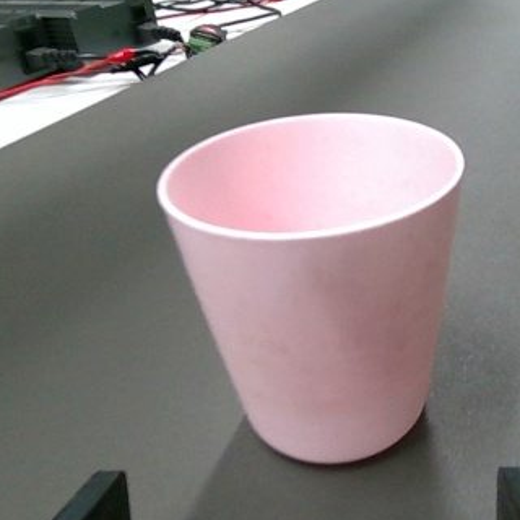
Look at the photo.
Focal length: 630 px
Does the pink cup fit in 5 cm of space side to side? no
